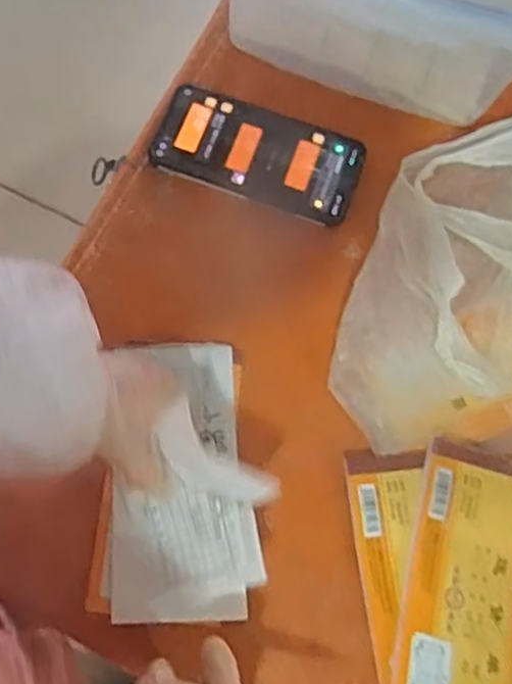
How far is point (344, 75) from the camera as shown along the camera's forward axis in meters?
0.587

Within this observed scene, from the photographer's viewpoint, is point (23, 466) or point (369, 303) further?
point (369, 303)

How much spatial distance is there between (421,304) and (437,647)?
0.678 feet

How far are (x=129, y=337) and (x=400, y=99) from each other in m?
0.302

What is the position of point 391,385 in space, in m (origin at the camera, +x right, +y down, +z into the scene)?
(0.084, 0.025, 0.475)

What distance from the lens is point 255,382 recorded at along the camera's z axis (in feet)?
1.699

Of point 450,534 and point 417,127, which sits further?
point 417,127

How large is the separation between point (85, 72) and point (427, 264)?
131.5cm

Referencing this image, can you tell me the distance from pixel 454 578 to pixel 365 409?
0.376 feet

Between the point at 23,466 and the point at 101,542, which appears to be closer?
the point at 23,466

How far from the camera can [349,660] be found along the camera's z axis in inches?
18.68

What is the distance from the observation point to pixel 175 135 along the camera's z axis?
549mm

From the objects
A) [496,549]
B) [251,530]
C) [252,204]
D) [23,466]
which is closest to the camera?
[23,466]

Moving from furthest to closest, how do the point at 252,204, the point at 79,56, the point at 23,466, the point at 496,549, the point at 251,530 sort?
the point at 79,56 > the point at 252,204 > the point at 496,549 > the point at 251,530 > the point at 23,466

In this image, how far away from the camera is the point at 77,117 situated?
5.067 ft

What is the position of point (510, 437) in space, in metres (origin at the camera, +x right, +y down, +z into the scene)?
(0.171, 0.061, 0.525)

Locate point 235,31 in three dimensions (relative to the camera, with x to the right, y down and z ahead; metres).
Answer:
(-0.018, -0.263, 0.578)

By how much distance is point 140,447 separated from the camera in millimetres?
424

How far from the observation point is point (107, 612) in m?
0.459

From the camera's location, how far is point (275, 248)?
0.537 meters

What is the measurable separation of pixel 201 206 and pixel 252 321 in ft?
0.327

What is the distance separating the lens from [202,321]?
0.517 m

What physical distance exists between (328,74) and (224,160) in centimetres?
12.8
